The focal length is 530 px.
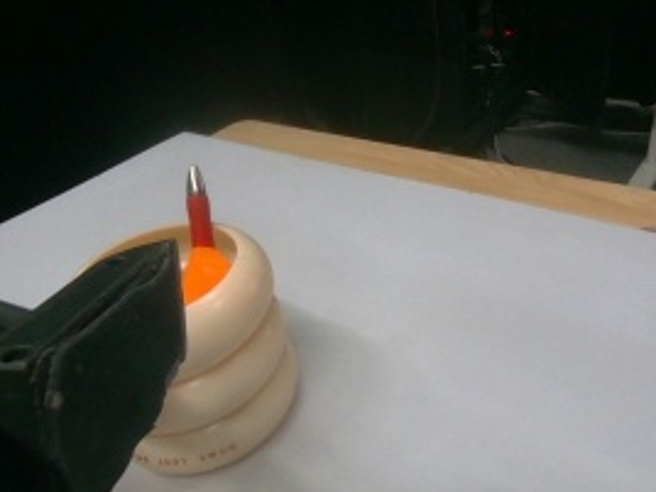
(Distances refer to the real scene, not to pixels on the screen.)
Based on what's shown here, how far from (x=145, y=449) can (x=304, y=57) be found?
150.1cm

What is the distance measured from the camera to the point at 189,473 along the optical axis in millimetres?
273

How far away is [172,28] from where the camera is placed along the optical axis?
3.988ft

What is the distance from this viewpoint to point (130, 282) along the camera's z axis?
3.00 inches

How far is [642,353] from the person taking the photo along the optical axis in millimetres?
288

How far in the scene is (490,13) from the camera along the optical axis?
6.187 feet

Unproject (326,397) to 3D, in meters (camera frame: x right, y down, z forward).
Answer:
(0.000, 0.086, 0.306)

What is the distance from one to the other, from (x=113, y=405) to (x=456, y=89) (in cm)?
170.0

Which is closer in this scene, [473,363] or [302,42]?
[473,363]

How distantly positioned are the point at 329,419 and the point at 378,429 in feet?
0.09

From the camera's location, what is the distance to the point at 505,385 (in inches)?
11.36

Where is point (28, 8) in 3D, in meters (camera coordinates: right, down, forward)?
(-0.523, -0.417, 0.967)

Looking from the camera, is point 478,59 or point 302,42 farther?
point 478,59

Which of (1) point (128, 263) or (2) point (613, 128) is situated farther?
(2) point (613, 128)

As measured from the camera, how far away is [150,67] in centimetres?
118.3

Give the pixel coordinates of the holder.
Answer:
(216, 365)

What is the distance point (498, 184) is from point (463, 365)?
251mm

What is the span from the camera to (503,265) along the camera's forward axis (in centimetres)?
37.3
